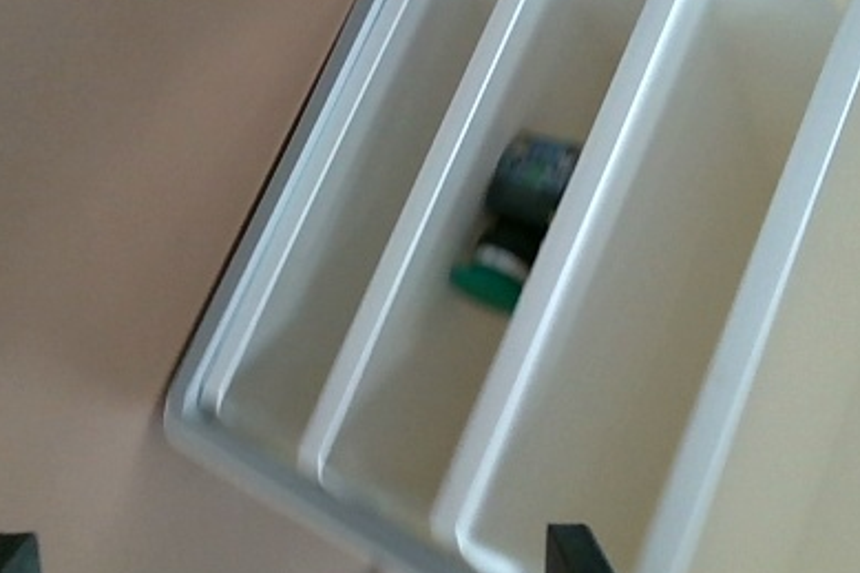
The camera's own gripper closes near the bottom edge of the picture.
<question>how far is the green-capped button at (505, 235) in front of gripper along the direction its pointing
Roughly is fine.</question>
<answer>around 22 cm</answer>
<question>I'm aiming for the green-capped button at (505, 235): left or right from here?</question>
<answer>right</answer>
